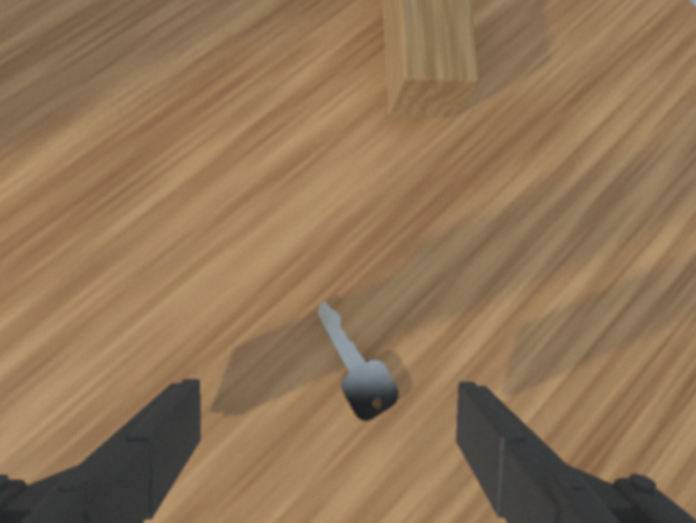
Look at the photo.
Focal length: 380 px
Query: Pixel (363, 339) or pixel (665, 99), which one's closer?
Result: Pixel (363, 339)
Query: Pixel (10, 155) or pixel (340, 19), which one's closer?
Result: Pixel (10, 155)
Query: Estimate how far from the lens the key near (359, 373) is.
Result: 0.145 meters
Query: Could you estimate how far pixel (360, 270) is from the camera?
Result: 0.155 meters
Query: How far back from the lens is pixel (146, 290)?
Result: 0.145 meters
